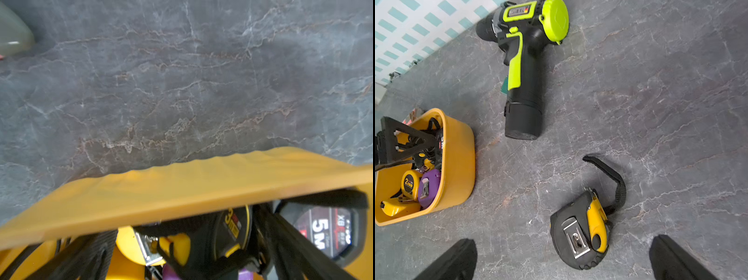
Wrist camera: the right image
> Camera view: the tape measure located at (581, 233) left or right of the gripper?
Right
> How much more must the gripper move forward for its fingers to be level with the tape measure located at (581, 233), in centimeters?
About 7 centimeters
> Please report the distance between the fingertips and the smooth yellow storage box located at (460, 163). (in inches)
About 11 inches
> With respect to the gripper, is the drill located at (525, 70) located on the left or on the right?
Left
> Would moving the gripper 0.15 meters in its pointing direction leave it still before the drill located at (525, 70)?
Yes
